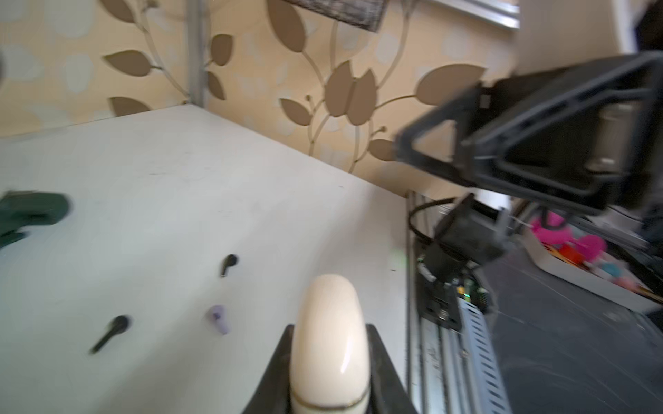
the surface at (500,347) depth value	13.7 inches.
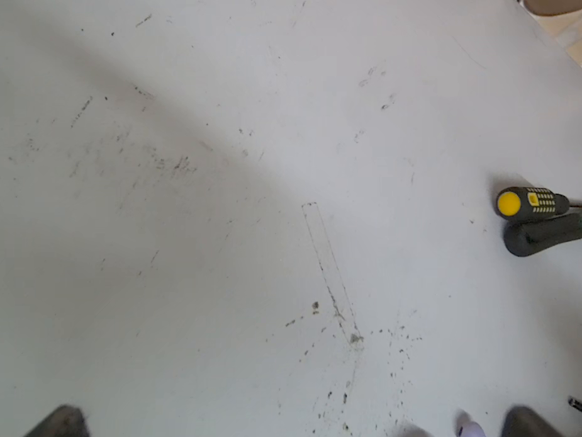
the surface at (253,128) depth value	10.4 inches.
